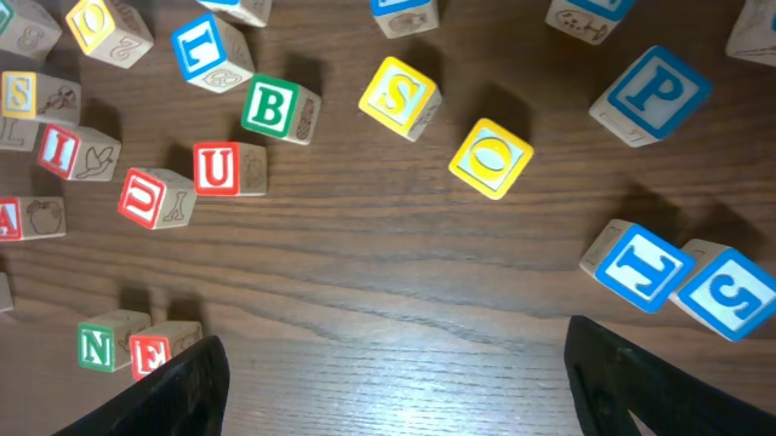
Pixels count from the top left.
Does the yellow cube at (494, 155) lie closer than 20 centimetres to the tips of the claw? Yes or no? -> Yes.
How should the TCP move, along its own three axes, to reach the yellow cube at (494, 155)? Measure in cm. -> right: 5.1 / up: 2.0 / forward: 10.8
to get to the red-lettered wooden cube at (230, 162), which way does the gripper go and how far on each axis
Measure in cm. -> left: 8.7 / up: 0.7 / forward: 14.0
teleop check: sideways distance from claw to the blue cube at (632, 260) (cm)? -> right: 10.9
